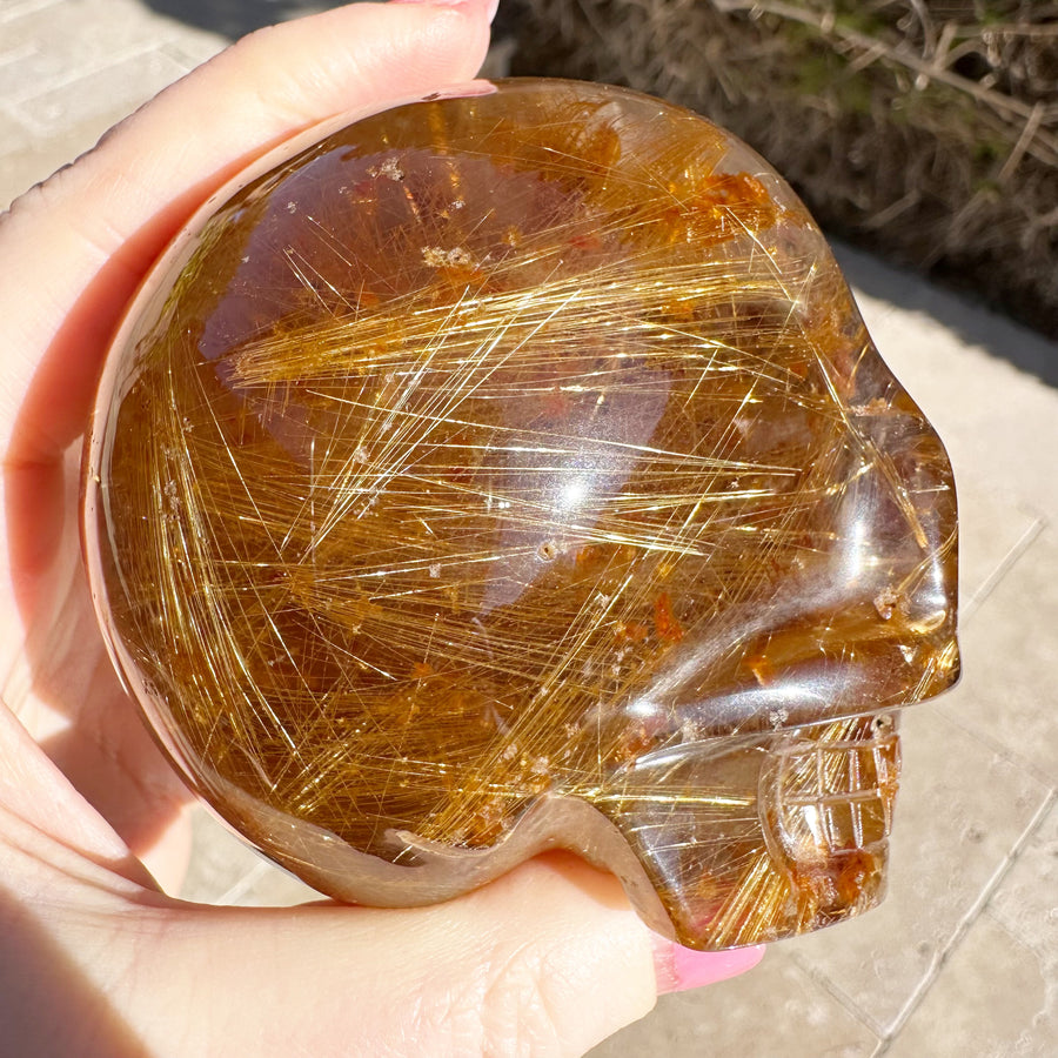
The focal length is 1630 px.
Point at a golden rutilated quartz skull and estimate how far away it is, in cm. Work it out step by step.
Position in the image: (526, 515)
Edge pixels: (173, 250), (890, 791)
Apparent size = √((890 − 173)² + (791 − 250)²) = 898 px
Physical size ≈ 9.1 cm
Depth = focal length × physical size / apparent size = 1630 × 9.1 / 898 = 16.5 cm
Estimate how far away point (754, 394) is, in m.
0.162
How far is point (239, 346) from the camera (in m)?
0.163
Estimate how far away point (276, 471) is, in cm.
16.0
